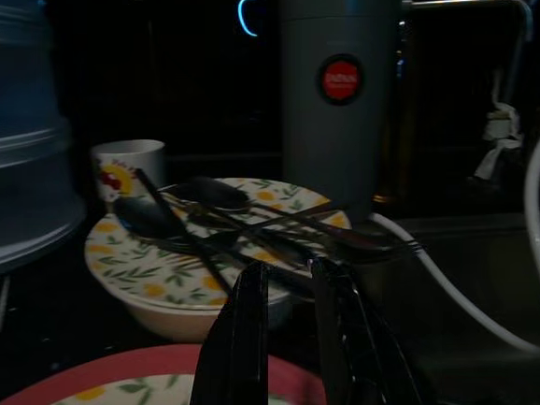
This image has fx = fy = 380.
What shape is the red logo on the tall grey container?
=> Round, like a circle.
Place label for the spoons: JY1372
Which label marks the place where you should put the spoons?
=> The spoons should go to the place labelled JY1372.
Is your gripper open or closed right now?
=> My gripper is partly open, with a gap between its two fingers.
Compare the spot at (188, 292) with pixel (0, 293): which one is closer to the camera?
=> the spot at (188, 292)
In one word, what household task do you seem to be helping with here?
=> Dishes
